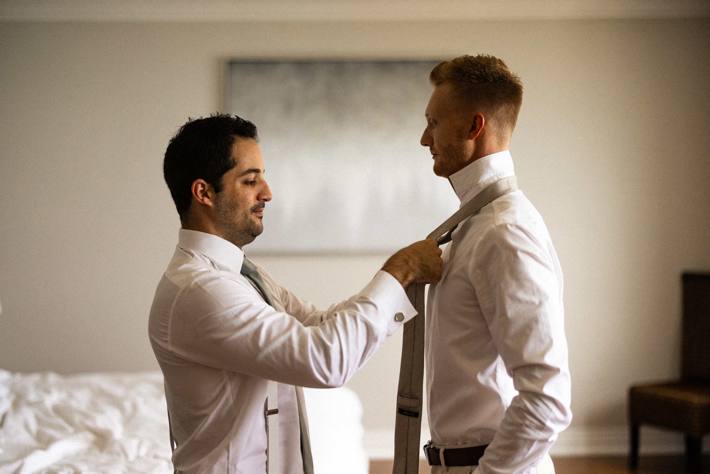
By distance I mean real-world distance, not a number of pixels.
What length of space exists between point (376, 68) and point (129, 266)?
1.99m

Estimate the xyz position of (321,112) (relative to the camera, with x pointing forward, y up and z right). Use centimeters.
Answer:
(354, 78, -21)

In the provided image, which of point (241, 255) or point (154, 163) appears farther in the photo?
point (154, 163)

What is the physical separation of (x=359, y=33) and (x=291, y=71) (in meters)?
0.49

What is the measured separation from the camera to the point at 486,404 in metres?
1.16

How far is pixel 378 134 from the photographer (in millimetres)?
3549

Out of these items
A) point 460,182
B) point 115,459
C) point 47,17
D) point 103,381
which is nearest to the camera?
point 460,182

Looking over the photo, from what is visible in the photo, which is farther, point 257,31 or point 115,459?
point 257,31

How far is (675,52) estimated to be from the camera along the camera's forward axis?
11.9 ft

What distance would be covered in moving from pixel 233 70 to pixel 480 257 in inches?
111

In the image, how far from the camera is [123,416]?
2291 mm

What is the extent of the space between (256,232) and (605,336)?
300 centimetres

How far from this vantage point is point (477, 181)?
127cm

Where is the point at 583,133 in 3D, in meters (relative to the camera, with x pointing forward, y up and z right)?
(3.62, 0.67, 1.47)

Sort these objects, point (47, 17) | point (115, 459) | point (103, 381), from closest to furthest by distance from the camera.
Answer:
point (115, 459) → point (103, 381) → point (47, 17)

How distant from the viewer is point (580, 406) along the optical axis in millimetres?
3641

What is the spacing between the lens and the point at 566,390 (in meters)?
1.05

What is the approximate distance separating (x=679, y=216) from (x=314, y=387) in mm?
3370

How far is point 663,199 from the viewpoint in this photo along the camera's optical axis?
3650 millimetres

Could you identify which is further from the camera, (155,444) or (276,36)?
(276,36)

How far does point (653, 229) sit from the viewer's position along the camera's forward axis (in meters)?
3.66

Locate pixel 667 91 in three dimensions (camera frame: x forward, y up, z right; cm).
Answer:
(362, 93, 201)

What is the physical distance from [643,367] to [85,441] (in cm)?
329
